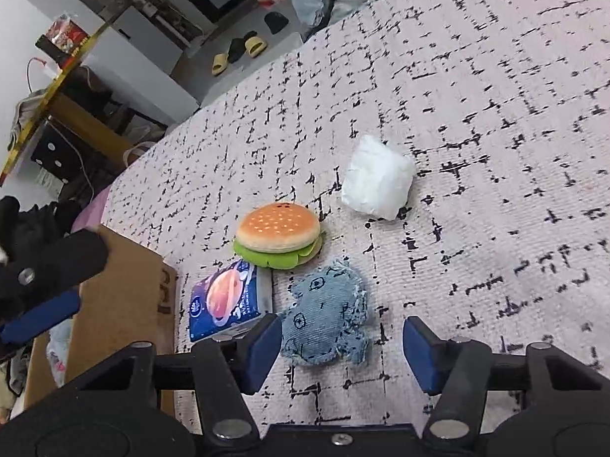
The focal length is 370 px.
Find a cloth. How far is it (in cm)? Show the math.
Location: (321, 328)
Endpoints: (324, 266), (325, 363)
Apparent size = √((325 - 324)² + (363 - 266)²) = 97 px
Real size ≈ 5.7 cm
Distance from the camera = focal length · real size / apparent size = 370 · 5.7 / 97 = 21.7 cm
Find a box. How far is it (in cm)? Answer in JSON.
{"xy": [128, 303], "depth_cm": 26.2}
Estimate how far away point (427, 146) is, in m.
0.24
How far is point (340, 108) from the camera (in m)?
0.31
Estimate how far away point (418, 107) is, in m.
0.26
